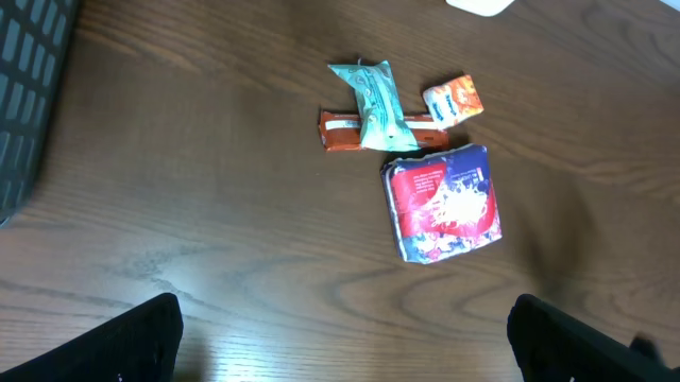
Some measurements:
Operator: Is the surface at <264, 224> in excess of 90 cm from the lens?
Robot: No.
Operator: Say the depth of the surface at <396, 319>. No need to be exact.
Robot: Approx. 45 cm.
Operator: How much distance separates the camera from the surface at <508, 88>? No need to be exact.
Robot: Approx. 51 cm.
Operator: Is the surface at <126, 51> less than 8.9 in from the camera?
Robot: No.
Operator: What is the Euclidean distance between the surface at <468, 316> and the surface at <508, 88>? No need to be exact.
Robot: Approx. 34 cm.
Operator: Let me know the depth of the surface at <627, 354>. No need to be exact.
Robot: Approx. 6 cm.
